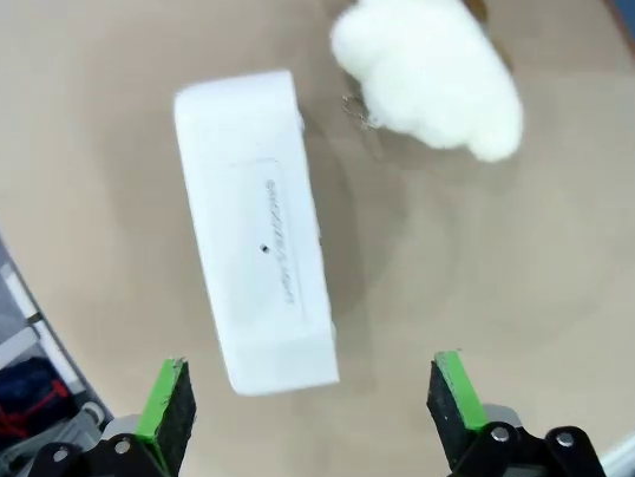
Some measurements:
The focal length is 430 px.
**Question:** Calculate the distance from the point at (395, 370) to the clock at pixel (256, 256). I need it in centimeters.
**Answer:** 11.8 centimeters

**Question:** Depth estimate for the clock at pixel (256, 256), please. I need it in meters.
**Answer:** 0.176 meters

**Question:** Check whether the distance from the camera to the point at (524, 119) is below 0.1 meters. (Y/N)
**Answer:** N

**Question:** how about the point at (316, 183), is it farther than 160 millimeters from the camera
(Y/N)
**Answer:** Y

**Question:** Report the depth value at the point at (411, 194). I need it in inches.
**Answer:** 8.8 inches

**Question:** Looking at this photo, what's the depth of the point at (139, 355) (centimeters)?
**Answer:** 22.3 centimeters

